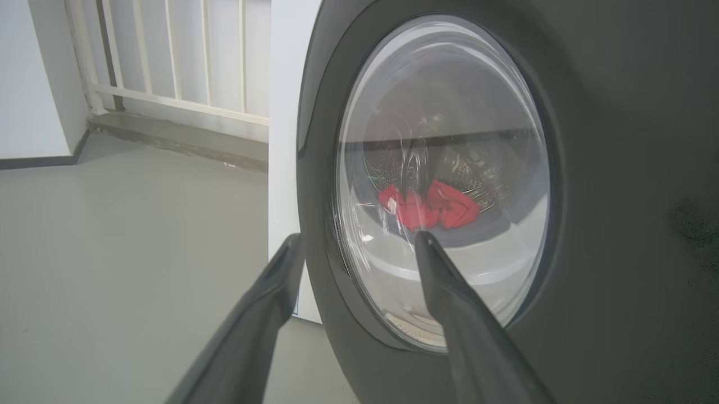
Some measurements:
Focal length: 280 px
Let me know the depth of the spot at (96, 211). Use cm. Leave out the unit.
85.1

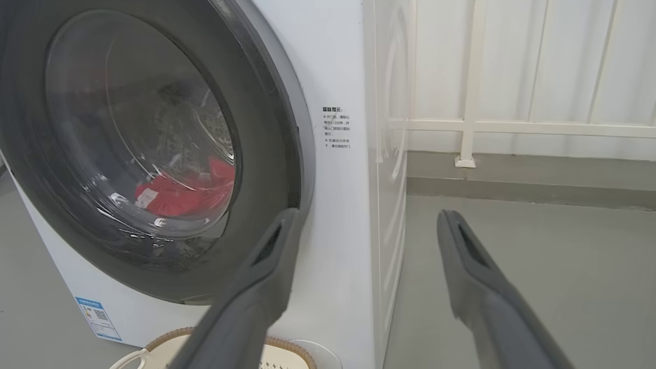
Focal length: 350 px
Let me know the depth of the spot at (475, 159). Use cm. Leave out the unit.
114.4

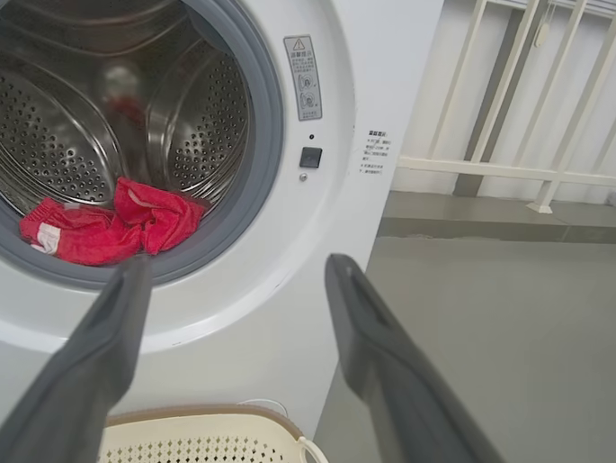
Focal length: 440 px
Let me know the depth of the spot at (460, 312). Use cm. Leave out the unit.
110.2

